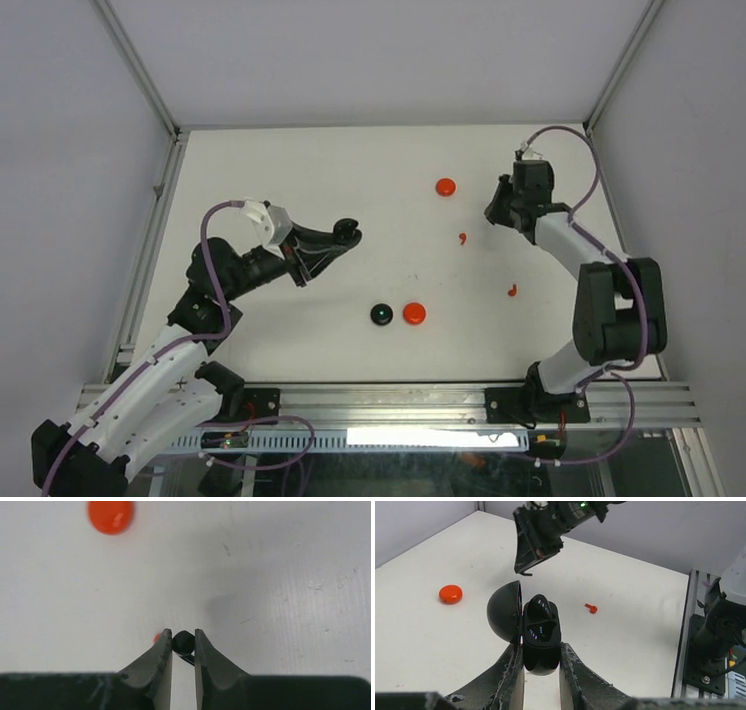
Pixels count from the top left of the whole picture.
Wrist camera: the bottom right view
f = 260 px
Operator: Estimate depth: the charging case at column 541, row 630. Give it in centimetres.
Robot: 13.4 centimetres.
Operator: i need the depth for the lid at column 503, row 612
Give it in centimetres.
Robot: 13.0 centimetres.
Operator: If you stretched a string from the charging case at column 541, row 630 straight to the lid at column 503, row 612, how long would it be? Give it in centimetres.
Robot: 2.1 centimetres.
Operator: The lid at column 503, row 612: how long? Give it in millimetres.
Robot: 30 millimetres.
